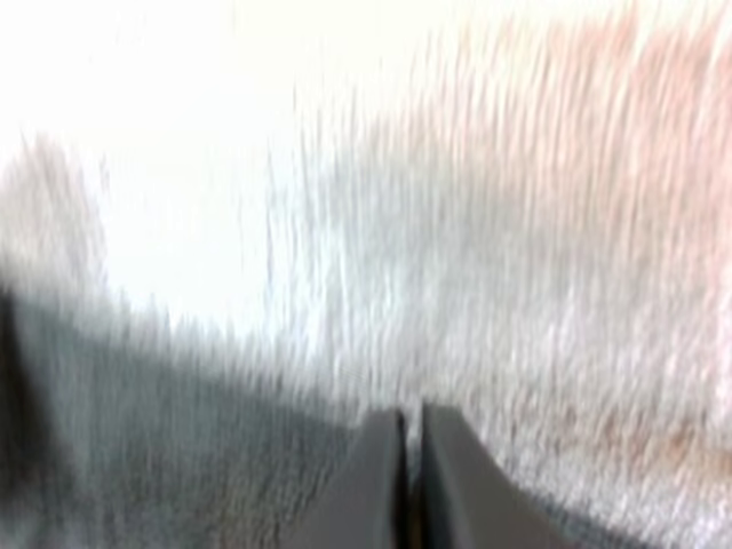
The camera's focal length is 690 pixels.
Input: How far is point (610, 41) from where the picture was taken in m?
Output: 0.132 metres.
Input: How far is point (535, 196) from where the picture was taken in m?
Output: 0.133 metres.
Input: How far is point (564, 244) from where the picture was taken in m?
Output: 0.131 metres.
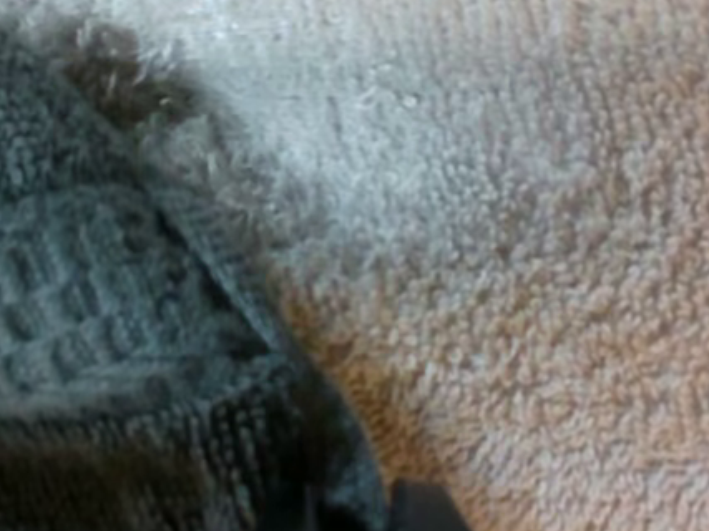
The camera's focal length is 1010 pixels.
Input: How far is point (472, 277) from where the picture was taken in m?
Output: 0.141 metres.
Input: How far is point (613, 258) from where the picture was taken in m?
Output: 0.138 metres.
Input: How far is point (261, 194) from where the picture was taken in m?
Output: 0.141 metres.
